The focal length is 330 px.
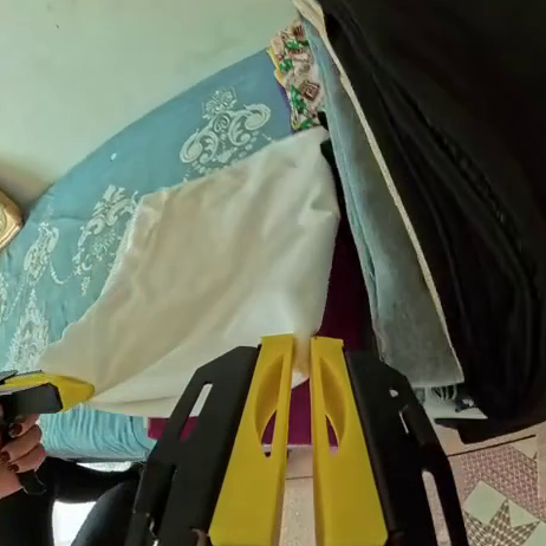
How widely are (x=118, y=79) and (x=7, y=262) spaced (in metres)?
0.837

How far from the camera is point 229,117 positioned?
2.564 ft

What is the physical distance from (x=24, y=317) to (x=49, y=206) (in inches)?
17.24

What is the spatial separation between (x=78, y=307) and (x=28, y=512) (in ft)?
1.905

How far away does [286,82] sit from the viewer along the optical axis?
2.035 feet

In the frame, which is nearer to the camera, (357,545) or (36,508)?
(357,545)

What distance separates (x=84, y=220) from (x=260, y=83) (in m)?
0.610

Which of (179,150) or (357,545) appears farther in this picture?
(179,150)

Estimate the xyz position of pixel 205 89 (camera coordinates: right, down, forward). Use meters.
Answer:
(-0.198, -0.537, 0.906)

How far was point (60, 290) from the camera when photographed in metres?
0.828

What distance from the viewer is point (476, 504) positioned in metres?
0.581

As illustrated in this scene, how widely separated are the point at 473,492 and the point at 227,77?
1278 mm

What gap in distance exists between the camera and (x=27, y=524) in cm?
57.5

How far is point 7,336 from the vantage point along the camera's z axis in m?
0.918

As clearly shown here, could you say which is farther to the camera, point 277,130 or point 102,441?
point 277,130

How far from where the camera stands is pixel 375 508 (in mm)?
55

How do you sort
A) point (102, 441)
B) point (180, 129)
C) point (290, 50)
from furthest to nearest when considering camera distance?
point (180, 129), point (290, 50), point (102, 441)

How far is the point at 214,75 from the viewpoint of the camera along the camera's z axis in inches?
36.50

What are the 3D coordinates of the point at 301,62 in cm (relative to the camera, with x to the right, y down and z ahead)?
(5.0, -43.1, 62.0)

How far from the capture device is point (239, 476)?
0.063 m

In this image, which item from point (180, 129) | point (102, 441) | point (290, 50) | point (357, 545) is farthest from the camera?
point (180, 129)

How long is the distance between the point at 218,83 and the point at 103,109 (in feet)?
1.303

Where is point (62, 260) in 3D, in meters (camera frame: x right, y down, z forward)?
(-0.618, -0.063, 0.886)
